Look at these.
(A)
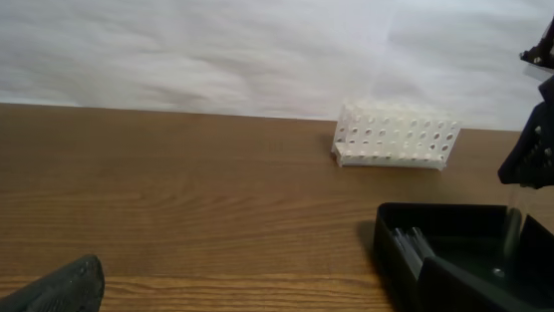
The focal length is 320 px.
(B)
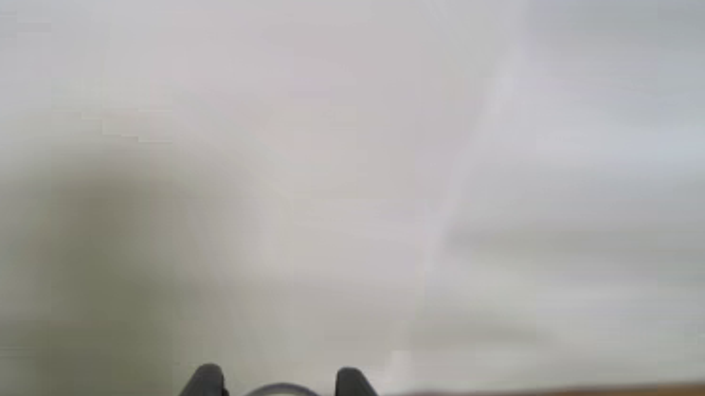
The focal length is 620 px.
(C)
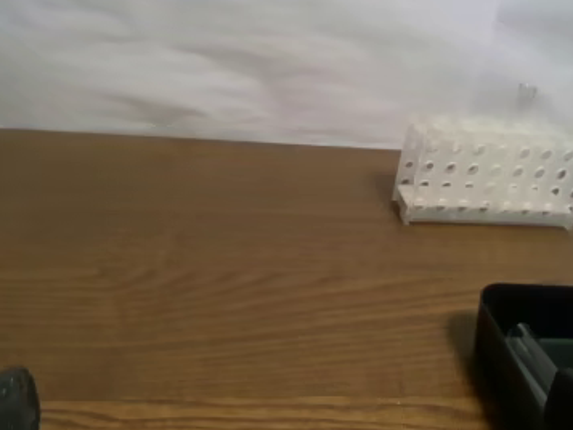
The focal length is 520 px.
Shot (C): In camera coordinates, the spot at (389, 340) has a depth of 36.1 cm.
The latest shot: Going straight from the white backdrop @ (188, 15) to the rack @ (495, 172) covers 35.9 cm.
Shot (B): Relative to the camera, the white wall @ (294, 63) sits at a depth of 27.1 cm.
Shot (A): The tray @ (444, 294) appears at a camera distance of 8.4 cm.
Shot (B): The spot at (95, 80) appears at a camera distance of 25.7 cm.
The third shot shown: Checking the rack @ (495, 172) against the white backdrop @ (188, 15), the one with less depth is the rack.
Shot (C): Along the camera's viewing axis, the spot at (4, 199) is 47.3 cm out.
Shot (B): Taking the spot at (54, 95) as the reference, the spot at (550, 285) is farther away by 15.5 cm.
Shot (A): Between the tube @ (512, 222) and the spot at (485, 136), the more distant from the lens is the spot at (485, 136).
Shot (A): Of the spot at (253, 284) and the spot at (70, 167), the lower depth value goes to the spot at (253, 284).
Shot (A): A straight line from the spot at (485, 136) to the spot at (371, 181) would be 37.3 cm long.
